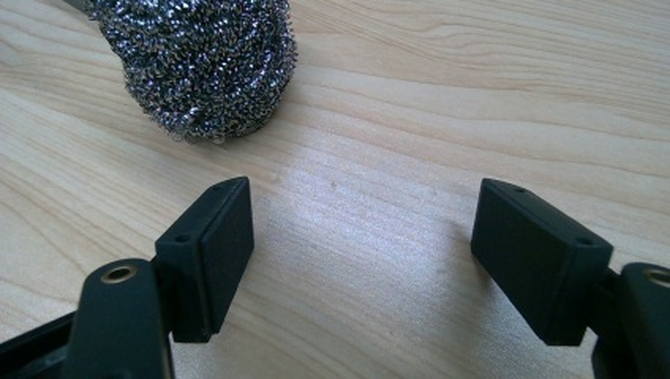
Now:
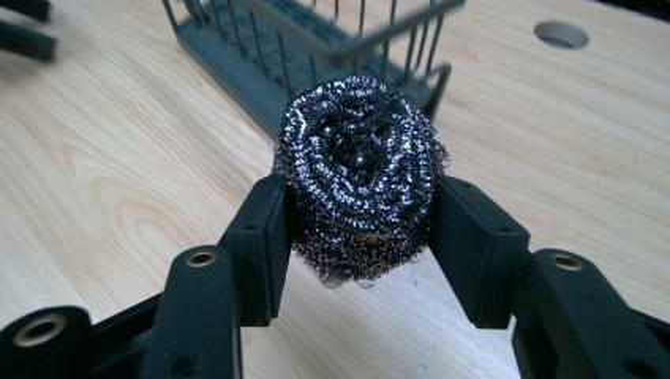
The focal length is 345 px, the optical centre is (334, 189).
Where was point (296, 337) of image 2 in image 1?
[71, 212]
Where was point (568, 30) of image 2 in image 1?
out of view
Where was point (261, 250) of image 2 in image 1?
on the gripper
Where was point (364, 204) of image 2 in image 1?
moved
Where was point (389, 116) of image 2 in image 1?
out of view
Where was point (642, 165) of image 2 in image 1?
out of view
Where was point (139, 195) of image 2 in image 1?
out of view
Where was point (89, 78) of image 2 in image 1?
out of view
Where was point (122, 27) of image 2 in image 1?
out of view
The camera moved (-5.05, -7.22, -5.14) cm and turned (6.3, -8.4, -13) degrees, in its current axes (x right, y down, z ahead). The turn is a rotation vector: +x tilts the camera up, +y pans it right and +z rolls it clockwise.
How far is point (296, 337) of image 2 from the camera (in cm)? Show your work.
In image 1: (71, 212)
Lens distortion: small
Corrected for the turn = (71, 212) rotated by (-6.3, 8.4, 13) degrees = (140, 197)
Parallax in x = 140 - 296 = -156 px
Pixels from centre = 140 - 334 = -194 px
Depth = (focal length * move right - pixels from centre * move ahead) / parallax = (345 * (-5.05) - (-194) * (-5.14)) / (-156) = (-1742.25 - 997.16) / (-156) = -2739.41 / (-156) = 17.6 cm
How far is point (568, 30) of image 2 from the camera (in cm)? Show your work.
In image 1: out of view, so can't triangulate
Depth ~ 33.3 cm
